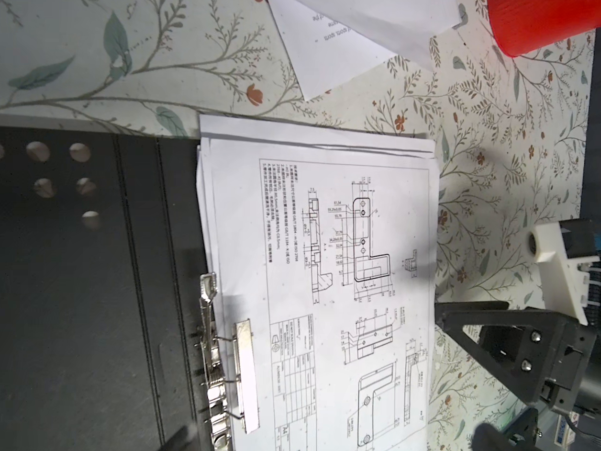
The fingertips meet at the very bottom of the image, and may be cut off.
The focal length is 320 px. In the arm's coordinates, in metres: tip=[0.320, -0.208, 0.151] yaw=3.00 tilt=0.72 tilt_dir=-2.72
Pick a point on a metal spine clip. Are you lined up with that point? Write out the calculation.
Metal spine clip: at (217, 385)
Going straight down, the gripper lands at: (205, 329)
Gap right in the image ≈ 0.006 m
Gap up in the image ≈ -0.035 m
Image right, in the arm's axes = (cos(yaw), sin(yaw)) = (cos(3.00), sin(3.00)) = (-0.990, 0.141)
Image up, in the arm's axes = (-sin(yaw), cos(yaw)) = (-0.141, -0.990)
Move = gap right · image right + gap up · image up = 0.006 · (-0.990, 0.141) + (-0.035) · (-0.141, -0.990) = (-0.001, 0.035) m
New position = tip + move = (0.320, -0.208) + (-0.001, 0.035) = (0.319, -0.173) m
Length of the move = √((-0.001)² + 0.035²) = 0.035 m
Lined up (within 0.02 m)? 0.035 ≥ 0.02, so no
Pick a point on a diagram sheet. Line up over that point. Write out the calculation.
Diagram sheet: at (320, 221)
Going straight down, the gripper lands at: (205, 329)
Gap right in the image ≈ 0.085 m
Gap up in the image ≈ 0.062 m
Image right, in the arm's axes = (cos(yaw), sin(yaw)) = (cos(3.00), sin(3.00)) = (-0.990, 0.141)
Image up, in the arm's axes = (-sin(yaw), cos(yaw)) = (-0.141, -0.990)
Move = gap right · image right + gap up · image up = 0.085 · (-0.990, 0.141) + 0.062 · (-0.141, -0.990) = (-0.093, -0.049) m
New position = tip + move = (0.320, -0.208) + (-0.093, -0.049) = (0.227, -0.257) m
Length of the move = √((-0.093)² + (-0.049)²) = 0.105 m
Lined up before the move (within 0.02 m)? 0.105 ≥ 0.02, so no
